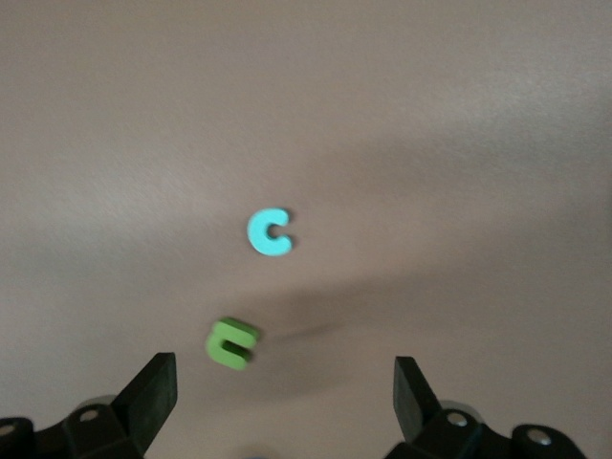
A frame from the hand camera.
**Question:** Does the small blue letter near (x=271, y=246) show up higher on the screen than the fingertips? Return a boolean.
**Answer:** True

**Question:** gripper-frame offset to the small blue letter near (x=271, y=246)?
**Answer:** 1.0 cm left, 5.2 cm up, 3.7 cm forward

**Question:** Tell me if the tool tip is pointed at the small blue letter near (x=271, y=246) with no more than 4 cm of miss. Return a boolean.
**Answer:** False

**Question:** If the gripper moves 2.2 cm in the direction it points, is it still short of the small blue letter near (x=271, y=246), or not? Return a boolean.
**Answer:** True

